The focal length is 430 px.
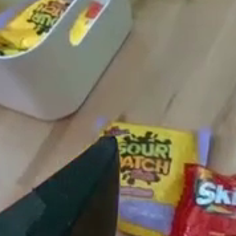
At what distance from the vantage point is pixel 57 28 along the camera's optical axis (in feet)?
0.88

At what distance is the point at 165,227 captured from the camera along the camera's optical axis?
0.25 meters

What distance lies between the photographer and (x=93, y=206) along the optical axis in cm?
7.7

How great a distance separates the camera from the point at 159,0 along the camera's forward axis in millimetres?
377

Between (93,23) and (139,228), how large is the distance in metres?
0.14

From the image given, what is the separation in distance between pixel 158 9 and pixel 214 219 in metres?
0.20

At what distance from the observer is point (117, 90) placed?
33.0 cm

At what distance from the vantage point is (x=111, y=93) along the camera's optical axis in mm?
330

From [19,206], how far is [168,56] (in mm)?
279

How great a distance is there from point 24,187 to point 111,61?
119 millimetres

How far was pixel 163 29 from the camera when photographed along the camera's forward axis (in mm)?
356

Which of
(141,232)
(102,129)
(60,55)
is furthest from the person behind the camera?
(102,129)

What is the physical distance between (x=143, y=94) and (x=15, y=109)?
101 mm

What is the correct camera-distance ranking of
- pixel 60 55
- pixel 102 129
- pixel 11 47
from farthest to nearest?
pixel 11 47 → pixel 102 129 → pixel 60 55

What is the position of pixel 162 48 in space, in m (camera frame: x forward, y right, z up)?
(0.344, 0.036, 0.057)

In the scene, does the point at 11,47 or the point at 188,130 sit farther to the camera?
the point at 11,47

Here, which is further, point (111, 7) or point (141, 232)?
point (111, 7)

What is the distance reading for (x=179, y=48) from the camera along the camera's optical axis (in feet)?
1.11

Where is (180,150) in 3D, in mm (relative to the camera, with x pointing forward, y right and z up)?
(275, 40, -20)

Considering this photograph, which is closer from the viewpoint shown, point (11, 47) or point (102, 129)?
point (102, 129)

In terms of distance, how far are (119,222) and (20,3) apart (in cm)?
21.9

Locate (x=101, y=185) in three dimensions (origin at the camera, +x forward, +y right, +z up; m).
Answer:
(0.082, -0.003, -0.012)

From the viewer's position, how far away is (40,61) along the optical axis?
10.62 inches
